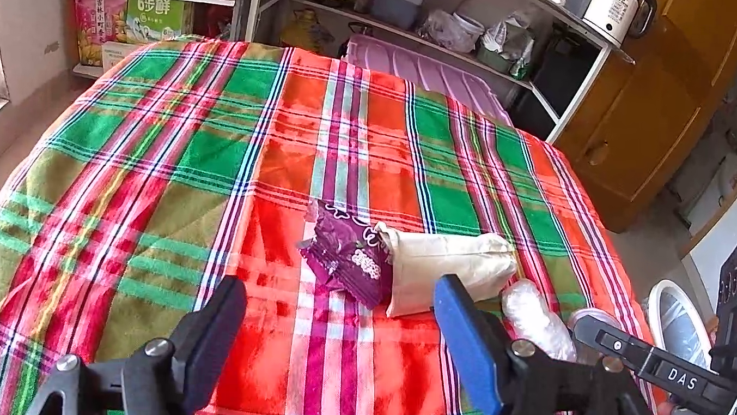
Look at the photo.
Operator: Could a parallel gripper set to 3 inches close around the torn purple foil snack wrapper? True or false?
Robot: True
